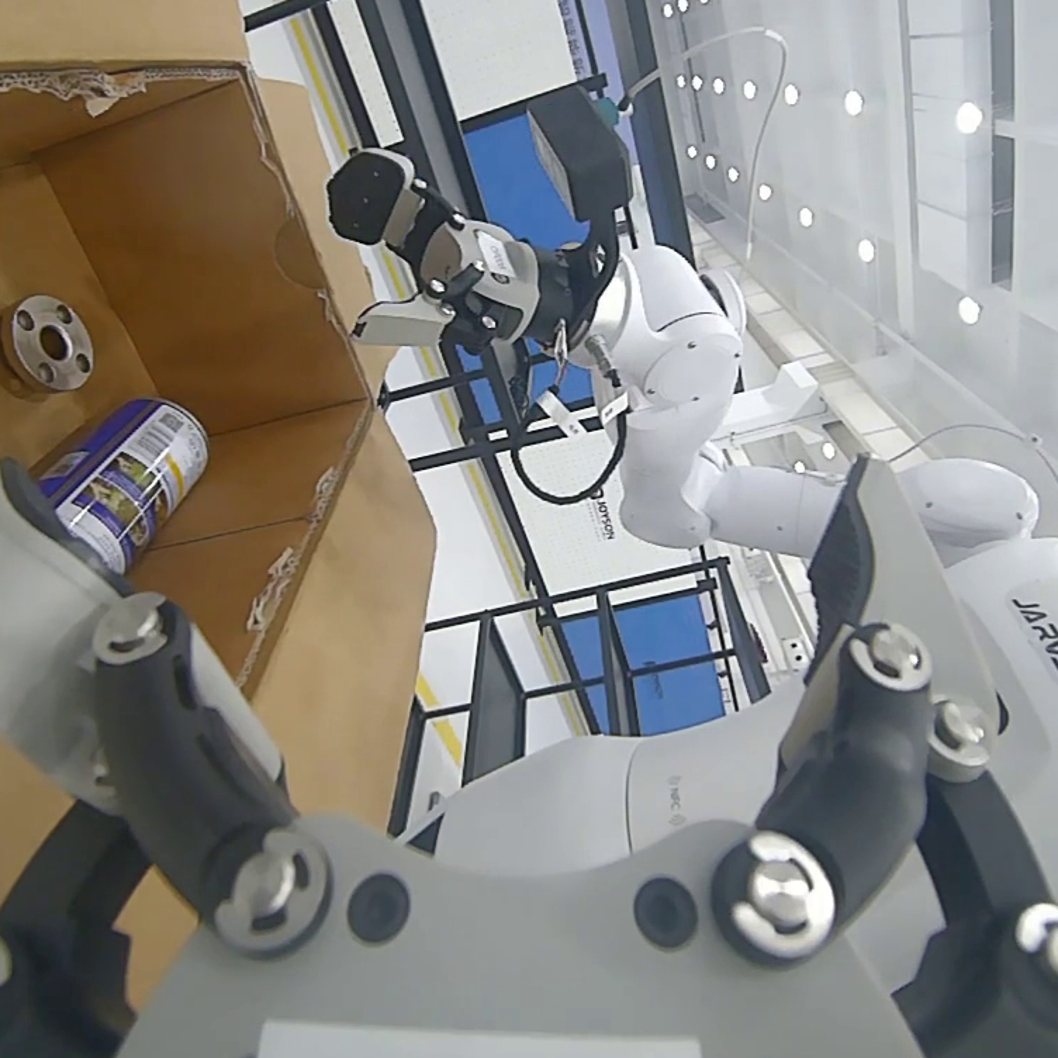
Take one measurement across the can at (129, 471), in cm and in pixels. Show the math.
Physical size ≈ 6.3 cm
Edges: (90, 432), (172, 514)
Apparent size = sqrt((172 - 90)^2 + (514 - 432)^2) = 116 px
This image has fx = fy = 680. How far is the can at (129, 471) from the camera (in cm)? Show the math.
Distance from the camera = focal length * physical size / apparent size = 680 * 6.3 / 116 = 36.9 cm
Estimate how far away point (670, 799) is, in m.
0.509
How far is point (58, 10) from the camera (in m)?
0.232
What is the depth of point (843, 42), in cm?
524.9
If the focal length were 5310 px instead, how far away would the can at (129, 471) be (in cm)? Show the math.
Distance from the camera = focal length * physical size / apparent size = 5310 * 6.3 / 116 = 288.4 cm
